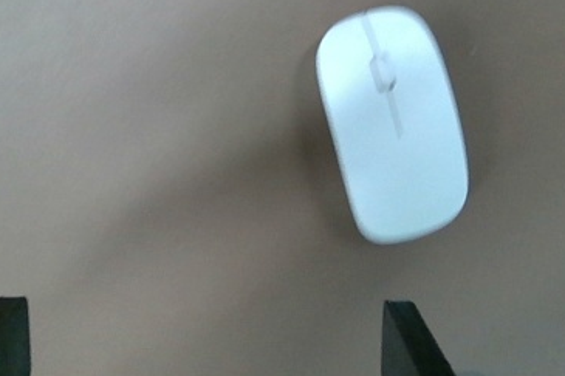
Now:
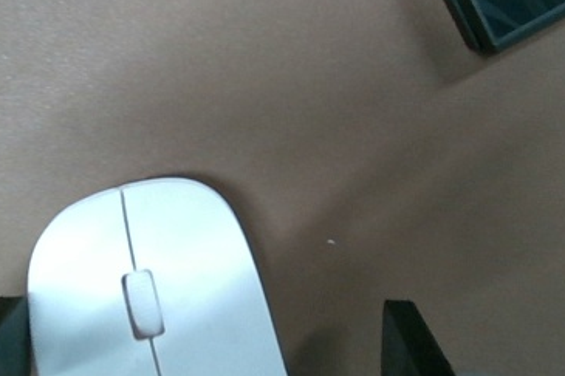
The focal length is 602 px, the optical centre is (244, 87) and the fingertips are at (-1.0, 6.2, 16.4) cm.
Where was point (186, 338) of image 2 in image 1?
[404, 90]
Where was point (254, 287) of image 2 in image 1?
[437, 68]
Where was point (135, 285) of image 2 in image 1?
[378, 61]
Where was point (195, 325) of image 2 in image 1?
[409, 84]
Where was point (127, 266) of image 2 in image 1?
[372, 54]
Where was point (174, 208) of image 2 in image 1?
[395, 22]
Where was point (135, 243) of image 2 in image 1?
[375, 40]
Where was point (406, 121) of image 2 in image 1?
out of view
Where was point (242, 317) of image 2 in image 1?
[432, 82]
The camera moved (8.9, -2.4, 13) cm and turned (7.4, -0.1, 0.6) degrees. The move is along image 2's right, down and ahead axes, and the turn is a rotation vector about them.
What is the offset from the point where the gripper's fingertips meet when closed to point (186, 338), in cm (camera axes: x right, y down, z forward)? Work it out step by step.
Same point in image 1: (404, 90)
Lens distortion: small
With the camera's turn undone = (404, 90) rotated by (-7.4, 0.1, -0.6) degrees = (407, 167)
Shift in x = 407 - 186 = 221 px
Pixels from centre = 407 - 244 = 163 px
Depth = (focal length · move right - pixels from centre · move ahead) / shift = (602 · 8.9 - 163 · 13) / 221 = (5357.8 - 2119) / 221 = 3238.8 / 221 = 14.7 cm
Right of the camera = (x - centre x) · depth / focal length = (186 - 244) · 14.7 / 602 = -1.4 cm
Down from the camera = (y - centre y) · depth / focal length = (338 - 87) · 14.7 / 602 = 6.1 cm
Offset = (right, down, depth) - fingertips = (-1.4, 6.1, 14.7) - (-1.0, 6.2, 16.4) = (-0.4, -0.1, -1.7) cm
Is that point where the fingertips would close? yes
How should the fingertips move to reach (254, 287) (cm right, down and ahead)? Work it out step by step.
Same point in image 1: (437, 68)
Lens distortion: small
With the camera's turn undone = (437, 68) rotated by (-7.4, 0.1, -0.6) degrees = (439, 144)
Shift in x = 439 - 254 = 185 px
Pixels from centre = 439 - 244 = 195 px
Depth = (focal length · move right - pixels from centre · move ahead) / shift = (602 · 8.9 - 195 · 13) / 185 = (5357.8 - 2535) / 185 = 2822.8 / 185 = 15.3 cm
Right of the camera = (x - centre x) · depth / focal length = (254 - 244) · 15.3 / 602 = 0.3 cm
Down from the camera = (y - centre y) · depth / focal length = (287 - 87) · 15.3 / 602 = 5.1 cm
Offset = (right, down, depth) - fingertips = (0.3, 5.1, 15.3) - (-1.0, 6.2, 16.4) = (1.3, -1.1, -1.1) cm
Is that point where the fingertips would close? maybe
